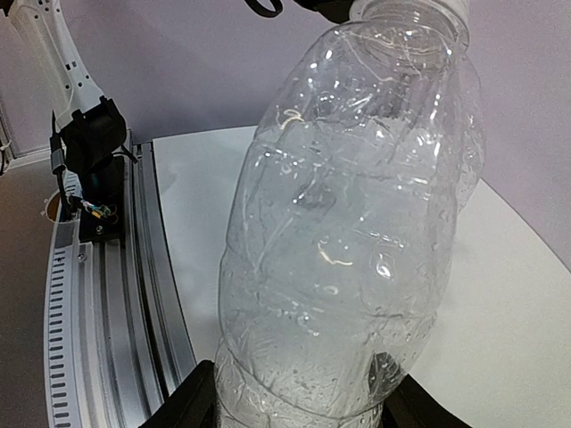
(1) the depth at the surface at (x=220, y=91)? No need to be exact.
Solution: About 24 inches.
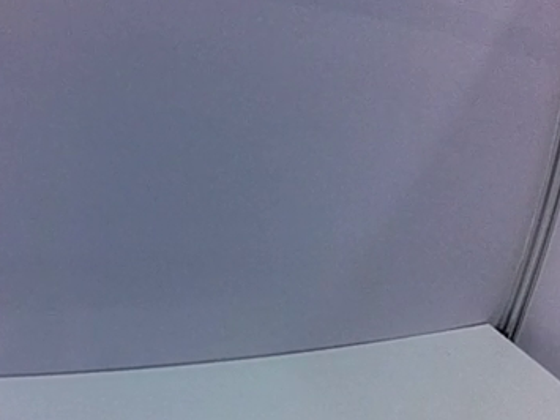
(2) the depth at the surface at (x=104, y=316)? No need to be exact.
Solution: About 24 inches.
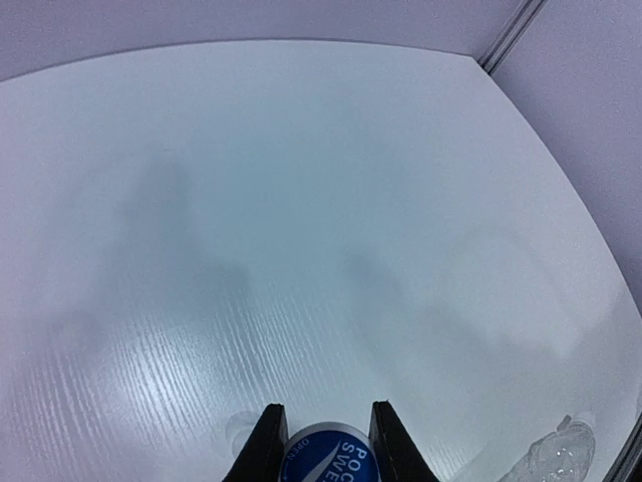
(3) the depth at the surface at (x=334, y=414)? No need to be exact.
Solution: About 9 inches.
